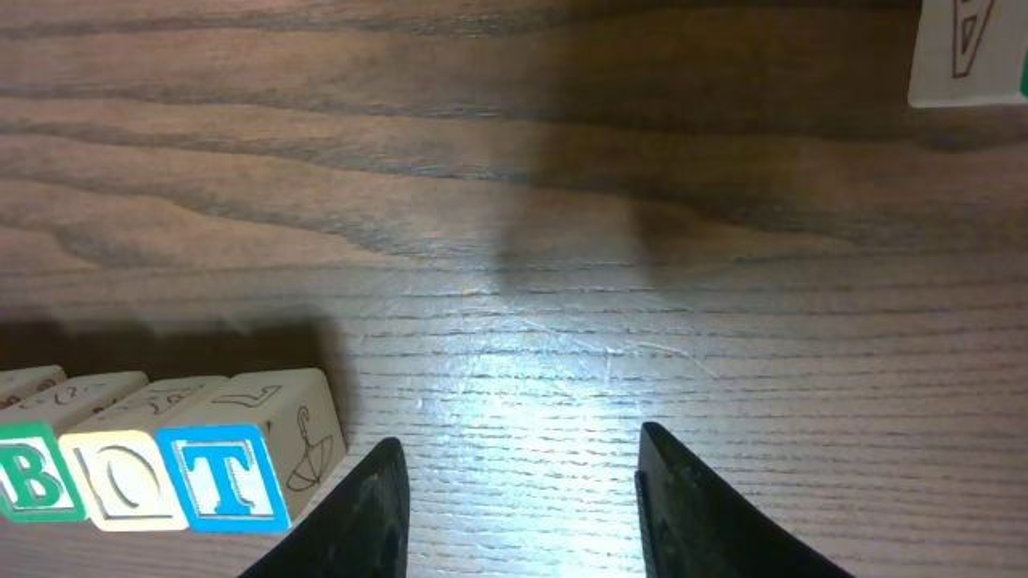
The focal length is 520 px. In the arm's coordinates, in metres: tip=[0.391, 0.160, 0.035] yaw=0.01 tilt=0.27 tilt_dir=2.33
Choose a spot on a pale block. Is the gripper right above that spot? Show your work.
Pale block: pixel (972, 31)
Going straight down, the gripper lands at: (539, 383)
Gap right in the picture ≈ 0.073 m
Gap up in the picture ≈ 0.077 m
Picture right, in the arm's axes = (cos(yaw), sin(yaw)) = (cos(0.01), sin(0.01)) = (1.000, 0.010)
Picture up, in the arm's axes = (-sin(yaw), cos(yaw)) = (-0.010, 1.000)
Move = gap right · picture right + gap up · picture up = 0.073 · (1.000, 0.010) + 0.077 · (-0.010, 1.000) = (0.072, 0.078) m
New position = tip + move = (0.391, 0.160) + (0.072, 0.078) = (0.463, 0.238) m
Length of the move = √(0.072² + 0.078²) = 0.106 m
Lined up (within 0.02 m)? 0.106 ≥ 0.02, so no
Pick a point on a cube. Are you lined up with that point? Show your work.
Cube: pixel (108, 447)
Going straight down, the gripper lands at: (539, 383)
Gap right in the picture ≈ -0.105 m
Gap up in the picture ≈ -0.013 m
Picture right, in the arm's axes = (cos(yaw), sin(yaw)) = (cos(0.01), sin(0.01)) = (1.000, 0.010)
Picture up, in the arm's axes = (-sin(yaw), cos(yaw)) = (-0.010, 1.000)
Move = gap right · picture right + gap up · picture up = -0.105 · (1.000, 0.010) + (-0.013) · (-0.010, 1.000) = (-0.105, -0.014) m
New position = tip + move = (0.391, 0.160) + (-0.105, -0.014) = (0.286, 0.146) m
Length of the move = √((-0.105)² + (-0.014)²) = 0.106 m
Lined up (within 0.02 m)? 0.106 ≥ 0.02, so no
